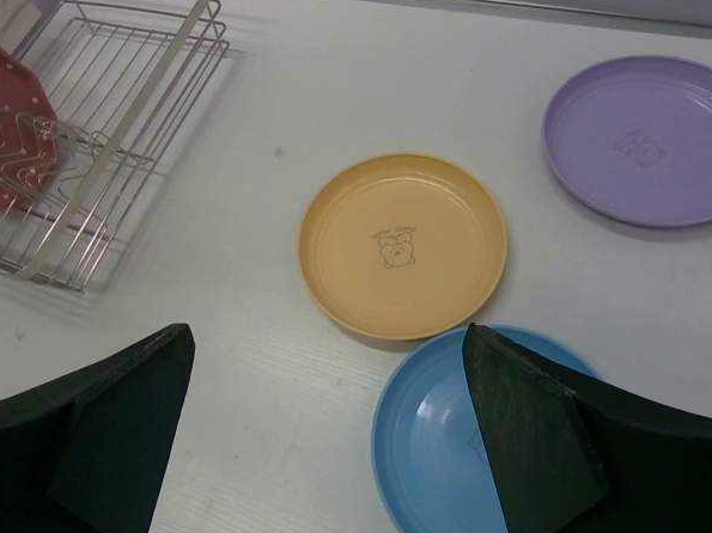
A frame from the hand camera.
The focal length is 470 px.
> Does the end effector need a leftward or rightward shift to align with the blue plate near (443, 449)?
right
> Figure out whether the yellow-orange plate near (403, 246) lies left or right of the hand.
right
> Distance from the jaw tips to the yellow-orange plate near (403, 246) along the approach axis? Use millimetres.
240 millimetres
> Along the direction of approach, how far does the blue plate near (443, 449) lie ahead of the tips? Use millimetres.
60 millimetres
